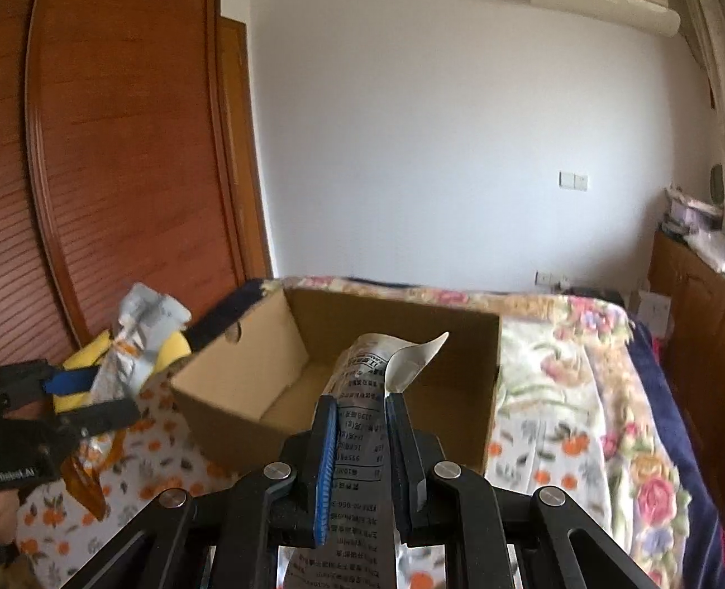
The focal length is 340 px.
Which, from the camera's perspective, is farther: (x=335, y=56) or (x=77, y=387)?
(x=335, y=56)

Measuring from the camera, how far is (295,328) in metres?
0.51

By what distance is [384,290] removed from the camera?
1.35 metres

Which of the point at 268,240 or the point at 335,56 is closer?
the point at 335,56

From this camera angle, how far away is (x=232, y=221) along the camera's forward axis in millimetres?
1209

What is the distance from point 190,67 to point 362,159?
123.6cm

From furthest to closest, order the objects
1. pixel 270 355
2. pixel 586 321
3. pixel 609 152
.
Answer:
pixel 609 152
pixel 586 321
pixel 270 355

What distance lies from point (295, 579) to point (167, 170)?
1109 millimetres

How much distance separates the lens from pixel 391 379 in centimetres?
12.5

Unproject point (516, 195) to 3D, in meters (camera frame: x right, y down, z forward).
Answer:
(0.864, -0.570, 1.747)

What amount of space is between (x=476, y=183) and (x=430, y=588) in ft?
6.26

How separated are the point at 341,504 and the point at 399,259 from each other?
2104mm

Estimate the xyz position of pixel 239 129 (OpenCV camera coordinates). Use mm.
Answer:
(-764, -1053, 1895)

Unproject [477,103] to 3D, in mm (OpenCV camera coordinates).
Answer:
(626, -1056, 1605)

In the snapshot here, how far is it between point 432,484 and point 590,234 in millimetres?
2093

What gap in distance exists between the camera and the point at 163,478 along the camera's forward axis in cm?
31.8

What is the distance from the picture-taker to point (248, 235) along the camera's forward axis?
7.036ft

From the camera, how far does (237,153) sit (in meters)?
1.92

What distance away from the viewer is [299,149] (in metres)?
2.06

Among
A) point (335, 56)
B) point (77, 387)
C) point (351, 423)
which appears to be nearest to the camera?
point (351, 423)

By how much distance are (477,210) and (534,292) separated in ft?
2.01

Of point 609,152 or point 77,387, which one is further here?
point 609,152

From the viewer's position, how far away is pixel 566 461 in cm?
31.2
